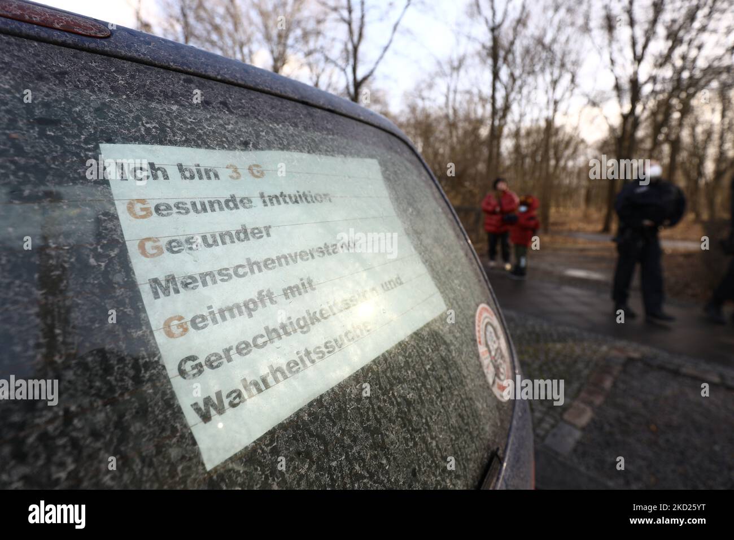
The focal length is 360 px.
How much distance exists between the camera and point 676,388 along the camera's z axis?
3389 mm

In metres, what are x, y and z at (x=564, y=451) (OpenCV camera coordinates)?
(1.43, 1.31, 2.59)

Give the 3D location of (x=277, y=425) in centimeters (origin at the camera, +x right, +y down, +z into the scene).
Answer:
(-13, 22, 52)

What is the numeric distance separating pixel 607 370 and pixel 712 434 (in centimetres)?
103

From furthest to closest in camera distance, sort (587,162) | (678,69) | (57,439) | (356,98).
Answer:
(587,162)
(678,69)
(356,98)
(57,439)

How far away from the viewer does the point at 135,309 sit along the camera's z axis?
0.47 metres

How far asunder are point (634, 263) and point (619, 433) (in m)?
3.46

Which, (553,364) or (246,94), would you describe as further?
(553,364)

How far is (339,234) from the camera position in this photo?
77 cm

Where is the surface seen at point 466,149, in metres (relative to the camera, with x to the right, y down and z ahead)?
(3.78, -4.55, 13.55)

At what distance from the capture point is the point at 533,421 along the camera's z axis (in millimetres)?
2992

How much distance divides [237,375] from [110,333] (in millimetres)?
165

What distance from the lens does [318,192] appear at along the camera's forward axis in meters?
0.78

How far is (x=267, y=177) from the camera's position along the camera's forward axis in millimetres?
700

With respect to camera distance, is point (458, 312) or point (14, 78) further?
point (458, 312)

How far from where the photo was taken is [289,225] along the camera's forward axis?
0.68 m

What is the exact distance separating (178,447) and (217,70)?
0.69 metres

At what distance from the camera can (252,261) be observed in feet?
1.97

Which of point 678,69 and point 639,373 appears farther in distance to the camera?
point 678,69

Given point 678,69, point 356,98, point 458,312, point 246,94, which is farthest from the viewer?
point 678,69

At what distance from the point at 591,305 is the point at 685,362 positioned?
232 centimetres

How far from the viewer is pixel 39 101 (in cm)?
49

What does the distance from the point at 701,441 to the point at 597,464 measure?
936 millimetres
